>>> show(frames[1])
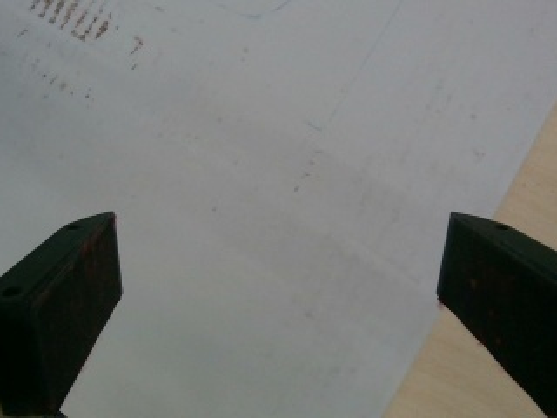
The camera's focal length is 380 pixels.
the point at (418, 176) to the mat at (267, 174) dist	0.092 m.
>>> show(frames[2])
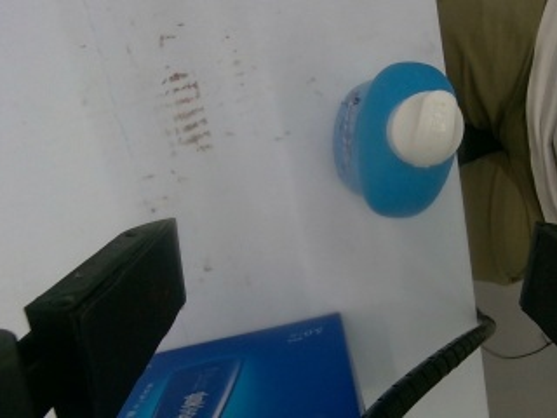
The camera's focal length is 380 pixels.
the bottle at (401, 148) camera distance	0.168 m.
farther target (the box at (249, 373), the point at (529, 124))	The point at (529, 124).
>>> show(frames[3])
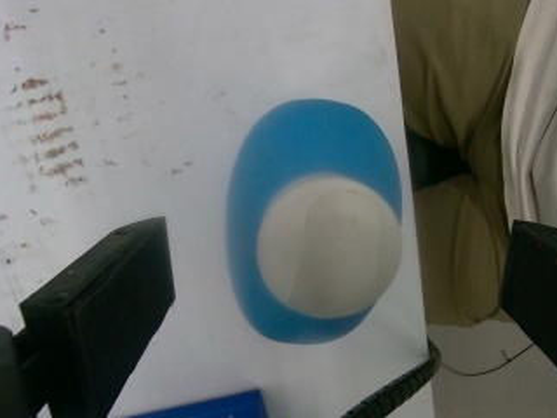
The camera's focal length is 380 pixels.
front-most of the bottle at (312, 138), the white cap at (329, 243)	The white cap.
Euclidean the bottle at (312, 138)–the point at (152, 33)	0.198 m.
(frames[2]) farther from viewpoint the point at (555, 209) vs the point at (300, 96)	The point at (555, 209).
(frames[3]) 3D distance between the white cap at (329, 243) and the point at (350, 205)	0.009 m.
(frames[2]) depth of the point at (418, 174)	0.180 m.
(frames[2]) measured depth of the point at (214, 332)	0.395 m.
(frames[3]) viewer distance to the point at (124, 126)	0.261 m.
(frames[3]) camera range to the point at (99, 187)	0.269 m.
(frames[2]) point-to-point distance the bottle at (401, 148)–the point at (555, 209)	0.371 m.
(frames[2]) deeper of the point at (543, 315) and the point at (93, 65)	The point at (93, 65).
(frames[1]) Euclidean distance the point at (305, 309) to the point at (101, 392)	0.132 m.
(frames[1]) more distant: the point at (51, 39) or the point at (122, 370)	The point at (51, 39).
